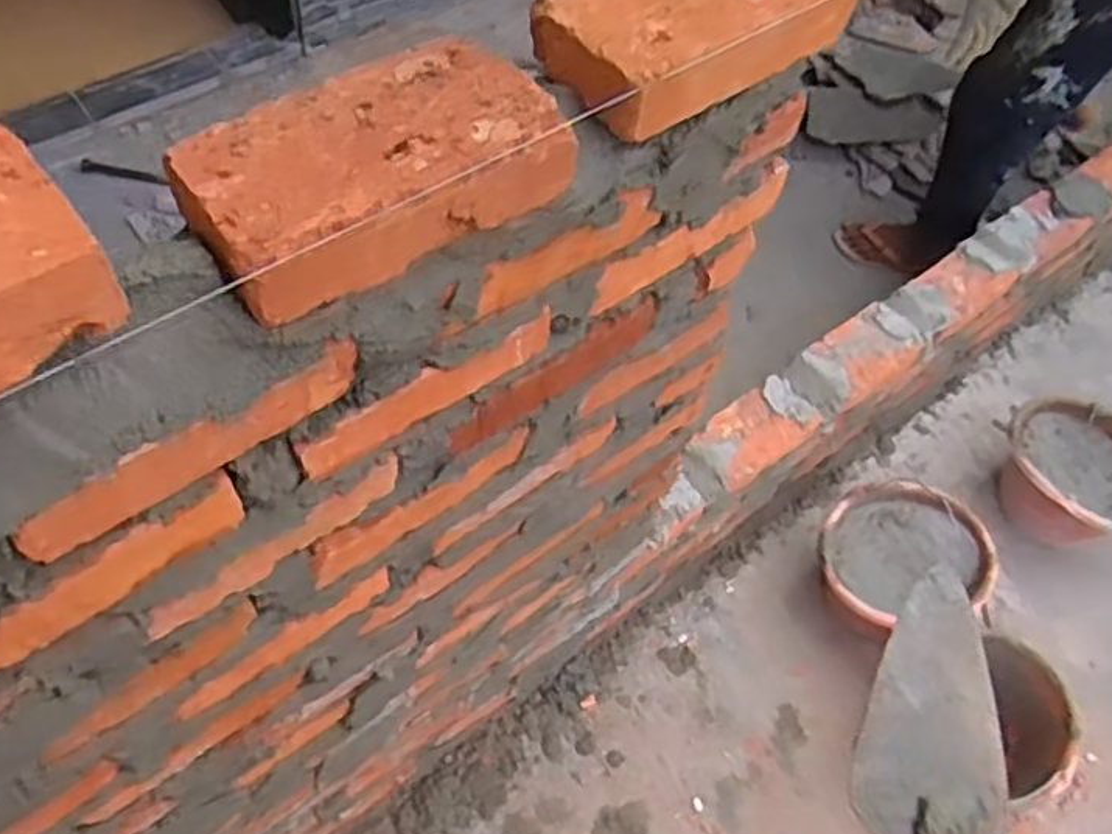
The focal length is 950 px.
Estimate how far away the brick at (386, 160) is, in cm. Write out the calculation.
Endpoints: (204, 244), (550, 93)
True size ~ 19.9 cm
Size in the image = sqrt((550 - 204)**2 + (244 - 93)**2) = 378 px
Distance from the camera = focal length * true size / size in the image = 950 * 19.9 / 378 = 50.0 cm
